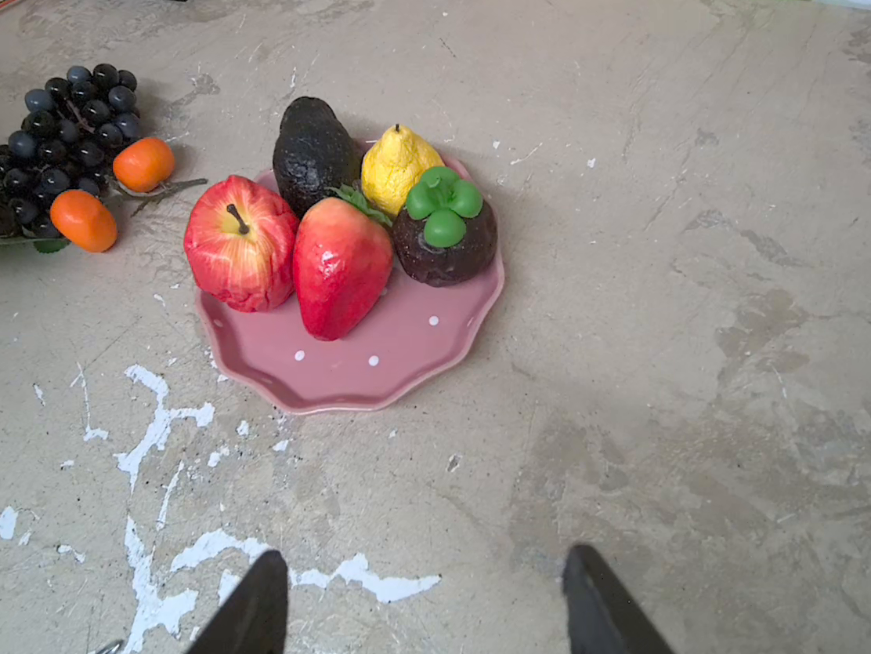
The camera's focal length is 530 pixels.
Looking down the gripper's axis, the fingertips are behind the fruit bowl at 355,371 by 19.6 cm.
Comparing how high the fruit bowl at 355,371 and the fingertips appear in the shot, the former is higher.
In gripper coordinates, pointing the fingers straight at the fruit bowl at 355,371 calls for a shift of 3.6 cm to the left and 10.0 cm down.
